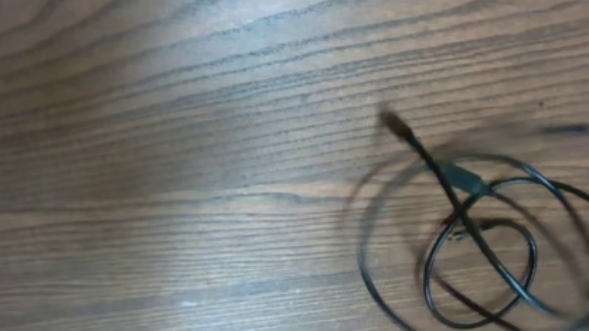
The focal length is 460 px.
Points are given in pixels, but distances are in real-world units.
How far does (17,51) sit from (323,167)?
196mm

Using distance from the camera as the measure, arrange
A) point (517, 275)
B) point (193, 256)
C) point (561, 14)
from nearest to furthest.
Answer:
point (193, 256) → point (561, 14) → point (517, 275)

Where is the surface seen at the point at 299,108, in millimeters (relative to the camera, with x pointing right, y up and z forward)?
(3, 37, 307)

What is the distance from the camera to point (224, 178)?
1.006ft

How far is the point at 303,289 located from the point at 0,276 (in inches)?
7.95

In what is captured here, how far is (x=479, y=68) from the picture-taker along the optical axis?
13.03 inches

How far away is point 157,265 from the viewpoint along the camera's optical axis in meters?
0.310

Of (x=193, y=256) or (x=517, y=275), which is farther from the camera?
(x=517, y=275)

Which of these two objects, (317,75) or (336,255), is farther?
(336,255)

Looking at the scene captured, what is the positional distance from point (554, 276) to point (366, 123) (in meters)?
0.233

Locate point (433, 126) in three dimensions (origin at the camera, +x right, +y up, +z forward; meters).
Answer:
(0.100, 0.028, 0.334)

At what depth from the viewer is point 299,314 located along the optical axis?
345 mm

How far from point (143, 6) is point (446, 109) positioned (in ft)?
0.693

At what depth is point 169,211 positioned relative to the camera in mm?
303

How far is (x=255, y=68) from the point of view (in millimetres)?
295

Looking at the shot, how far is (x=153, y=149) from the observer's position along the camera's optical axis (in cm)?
29.1

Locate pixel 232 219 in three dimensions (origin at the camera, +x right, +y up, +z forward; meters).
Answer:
(-0.042, -0.038, 0.314)

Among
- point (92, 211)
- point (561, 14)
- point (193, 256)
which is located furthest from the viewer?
point (561, 14)

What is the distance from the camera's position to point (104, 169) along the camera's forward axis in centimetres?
28.7

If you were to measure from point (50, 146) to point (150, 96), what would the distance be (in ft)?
0.218

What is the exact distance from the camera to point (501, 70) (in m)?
0.335

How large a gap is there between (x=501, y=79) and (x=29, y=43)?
0.308m

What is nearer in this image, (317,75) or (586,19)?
(317,75)
